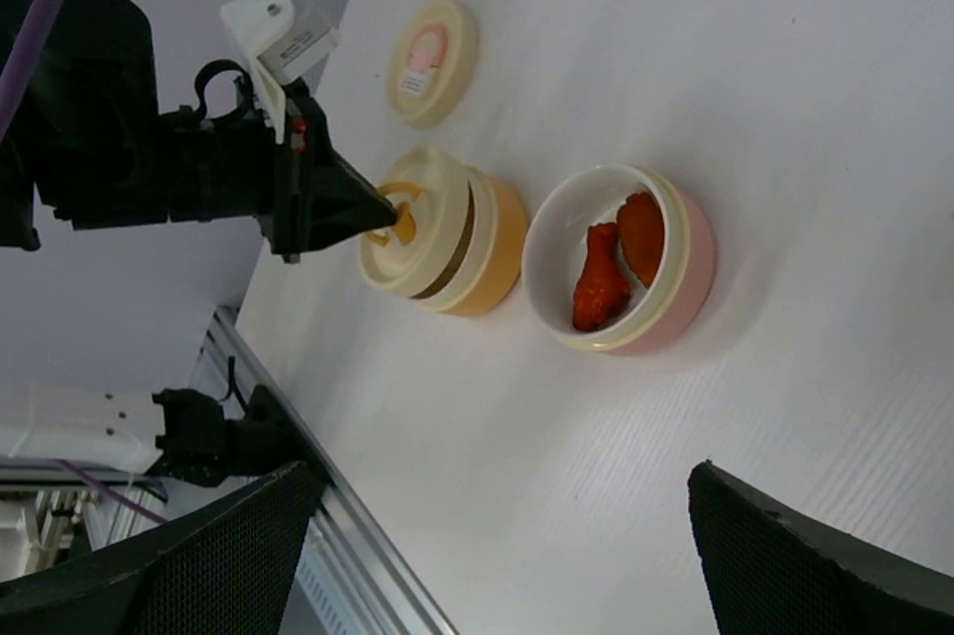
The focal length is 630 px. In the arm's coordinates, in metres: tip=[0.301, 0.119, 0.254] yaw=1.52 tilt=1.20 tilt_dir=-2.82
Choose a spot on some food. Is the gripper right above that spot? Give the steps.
Food: pixel (601, 288)
Where the gripper would land: (810, 490)
Error right in the picture: about -0.101 m
Error up in the picture: about 0.123 m
Picture right, in the arm's axes = (cos(yaw), sin(yaw)) = (cos(1.52), sin(1.52)) = (0.051, 0.999)
Picture up, in the arm's axes = (-sin(yaw), cos(yaw)) = (-0.999, 0.051)
Move = error right * picture right + error up * picture up = -0.101 * (0.051, 0.999) + 0.123 * (-0.999, 0.051) = (-0.128, -0.095) m
Target = tip + move = (0.301, 0.119) + (-0.128, -0.095) = (0.173, 0.024) m
Distance to move = sqrt((-0.128)^2 + (-0.095)^2) = 0.159 m
Lined up (within 0.02 m)? 0.159 >= 0.02, so no
